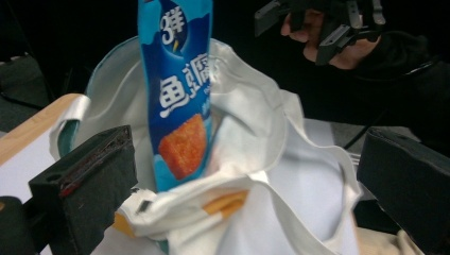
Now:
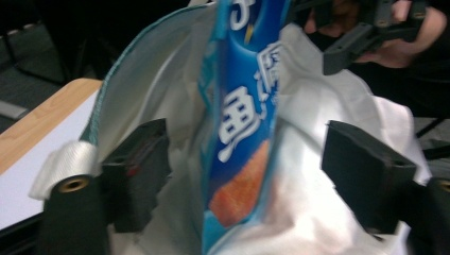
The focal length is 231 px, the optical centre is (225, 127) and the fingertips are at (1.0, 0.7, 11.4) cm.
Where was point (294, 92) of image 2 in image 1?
[230, 92]
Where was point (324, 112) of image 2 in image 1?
[251, 103]
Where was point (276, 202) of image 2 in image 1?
[211, 160]
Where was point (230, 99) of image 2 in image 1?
[166, 82]
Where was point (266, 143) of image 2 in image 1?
[199, 117]
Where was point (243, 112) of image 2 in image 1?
[176, 90]
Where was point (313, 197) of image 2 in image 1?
[236, 154]
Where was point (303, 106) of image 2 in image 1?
[237, 101]
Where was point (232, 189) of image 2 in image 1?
[175, 142]
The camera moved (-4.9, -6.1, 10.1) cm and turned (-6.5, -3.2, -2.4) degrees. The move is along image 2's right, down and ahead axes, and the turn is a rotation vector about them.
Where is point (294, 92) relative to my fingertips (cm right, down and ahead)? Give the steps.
In image 1: (230, 92)
Lens distortion: small
Without the rotation = (230, 92) rotated by (6.5, 3.2, 2.4) degrees = (245, 65)
Disparity in x = 245 - 294 = -49 px
Pixels from centre = 245 - 225 = 20 px
Depth = (focal length * move right - pixels from centre * move ahead) / disparity = (231 * (-4.9) - 20 * 10.1) / (-49) = (-1131.9 - 202) / (-49) = -1333.9 / (-49) = 27.2 cm
Right of the camera = (x - centre x) * depth / focal length = (294 - 225) * 27.2 / 231 = 8.1 cm
Down from the camera = (y - centre y) * depth / focal length = (92 - 127) * 27.2 / 231 = -4.1 cm
Offset = (right, down, depth) - fingertips = (8.1, -4.1, 27.2) - (1.0, 0.7, 11.4) = (7.1, -4.8, 15.8) cm
Between the fingers? no
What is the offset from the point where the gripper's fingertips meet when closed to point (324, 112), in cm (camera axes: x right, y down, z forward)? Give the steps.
In image 1: (251, 103)
Lens distortion: small
Without the rotation = (251, 103) rotated by (6.5, 3.2, 2.4) degrees = (266, 77)
Disparity in x = 266 - 324 = -58 px
Pixels from centre = 266 - 225 = 41 px
Depth = (focal length * move right - pixels from centre * move ahead) / disparity = (231 * (-4.9) - 41 * 10.1) / (-58) = (-1131.9 - 414.1) / (-58) = -1546 / (-58) = 26.7 cm
Right of the camera = (x - centre x) * depth / focal length = (324 - 225) * 26.7 / 231 = 11.4 cm
Down from the camera = (y - centre y) * depth / focal length = (112 - 127) * 26.7 / 231 = -1.7 cm
Offset = (right, down, depth) - fingertips = (11.4, -1.7, 26.7) - (1.0, 0.7, 11.4) = (10.4, -2.4, 15.3) cm
Between the fingers? no
